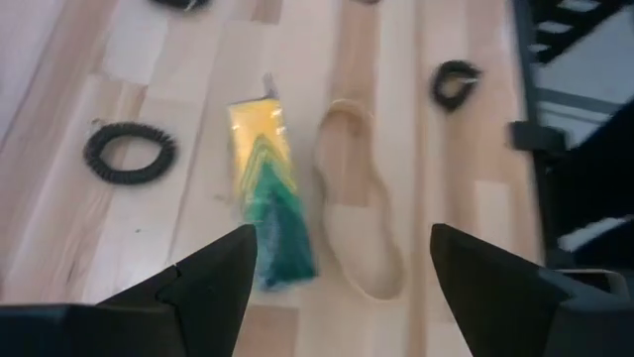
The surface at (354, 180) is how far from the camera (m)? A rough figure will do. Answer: around 0.25m
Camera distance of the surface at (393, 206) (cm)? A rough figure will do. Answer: around 25cm
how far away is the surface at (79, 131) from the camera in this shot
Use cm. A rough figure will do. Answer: around 22cm
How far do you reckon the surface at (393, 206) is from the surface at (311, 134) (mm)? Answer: around 85mm
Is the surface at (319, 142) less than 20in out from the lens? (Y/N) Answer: Y
